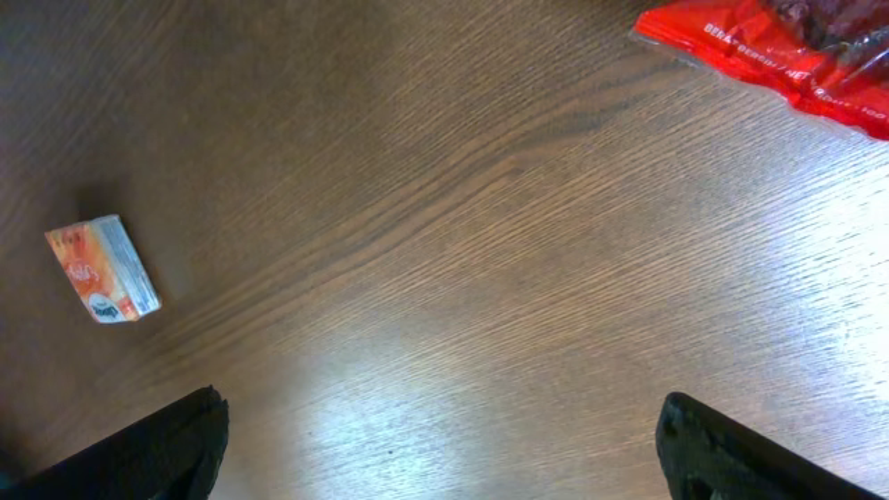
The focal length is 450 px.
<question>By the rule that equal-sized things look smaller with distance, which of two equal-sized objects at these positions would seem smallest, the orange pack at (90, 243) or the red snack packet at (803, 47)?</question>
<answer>the orange pack</answer>
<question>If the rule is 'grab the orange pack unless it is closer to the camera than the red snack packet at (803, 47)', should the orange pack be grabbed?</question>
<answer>yes</answer>
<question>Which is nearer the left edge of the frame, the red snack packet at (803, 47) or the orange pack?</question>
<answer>the orange pack</answer>
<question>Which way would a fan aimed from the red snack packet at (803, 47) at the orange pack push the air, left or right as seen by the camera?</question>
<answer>left</answer>
